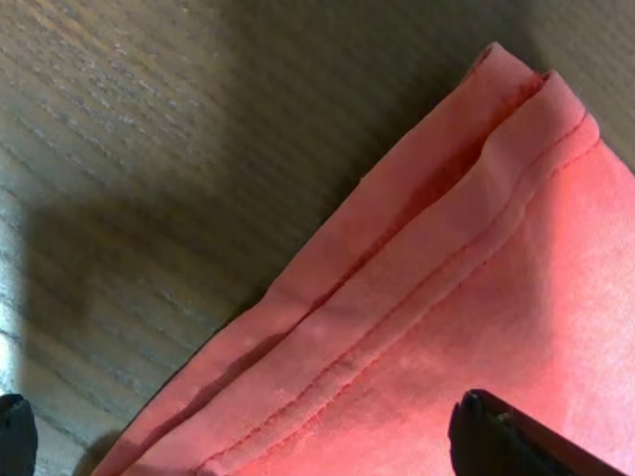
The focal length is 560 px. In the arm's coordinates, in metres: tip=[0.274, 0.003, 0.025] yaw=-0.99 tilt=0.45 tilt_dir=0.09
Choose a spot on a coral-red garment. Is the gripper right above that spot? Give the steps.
Coral-red garment: pixel (501, 273)
Where the gripper would land: (205, 356)
Gap right in the picture ≈ 0.077 m
Gap up in the picture ≈ 0.019 m
Picture right, in the arm's axes = (cos(yaw), sin(yaw)) = (cos(-0.99), sin(-0.99)) = (0.549, -0.836)
Picture up, in the arm's axes = (-sin(yaw), cos(yaw)) = (0.836, 0.549)
Move = gap right * picture right + gap up * picture up = 0.077 * (0.549, -0.836) + 0.019 * (0.836, 0.549) = (0.058, -0.054) m
Target = tip + move = (0.274, 0.003) + (0.058, -0.054) = (0.332, -0.051) m
Distance to move = sqrt(0.058^2 + (-0.054)^2) = 0.079 m
Lined up (within 0.02 m)? 0.079 >= 0.02, so no
